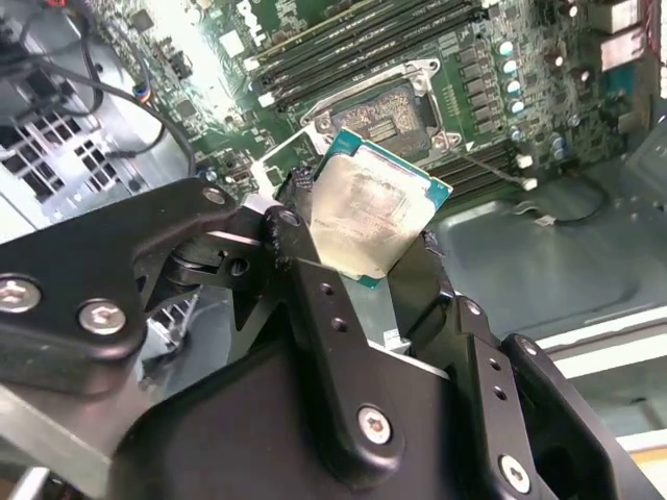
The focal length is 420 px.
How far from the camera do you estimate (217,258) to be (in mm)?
103

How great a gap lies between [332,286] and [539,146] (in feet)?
0.910

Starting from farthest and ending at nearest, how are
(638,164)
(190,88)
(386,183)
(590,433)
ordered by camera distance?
1. (190,88)
2. (638,164)
3. (386,183)
4. (590,433)

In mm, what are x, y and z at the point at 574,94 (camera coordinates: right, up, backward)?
(168, 106, -282)

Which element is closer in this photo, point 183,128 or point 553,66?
point 553,66

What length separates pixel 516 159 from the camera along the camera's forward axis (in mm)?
297

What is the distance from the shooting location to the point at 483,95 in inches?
10.98

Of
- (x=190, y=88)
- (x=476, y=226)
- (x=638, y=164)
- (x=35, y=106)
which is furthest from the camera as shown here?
(x=476, y=226)

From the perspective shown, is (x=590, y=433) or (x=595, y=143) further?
(x=595, y=143)

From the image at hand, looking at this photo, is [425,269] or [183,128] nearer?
[425,269]

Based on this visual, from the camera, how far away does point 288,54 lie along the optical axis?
0.267 m

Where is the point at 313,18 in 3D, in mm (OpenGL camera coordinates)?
(-12, 145, -259)

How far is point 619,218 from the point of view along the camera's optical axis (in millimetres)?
264

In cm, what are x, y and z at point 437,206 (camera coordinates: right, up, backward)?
(3.7, 1.4, -14.3)

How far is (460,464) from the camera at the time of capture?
0.071 m

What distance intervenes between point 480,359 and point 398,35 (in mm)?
233

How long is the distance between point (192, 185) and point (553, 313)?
0.217 m

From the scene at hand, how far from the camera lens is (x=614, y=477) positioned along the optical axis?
0.257 feet

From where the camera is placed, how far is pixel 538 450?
94 millimetres

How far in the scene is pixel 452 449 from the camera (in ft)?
0.242

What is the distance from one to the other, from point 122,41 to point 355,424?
0.298 meters

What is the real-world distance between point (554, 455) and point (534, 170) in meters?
0.254

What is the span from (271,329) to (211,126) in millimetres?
245
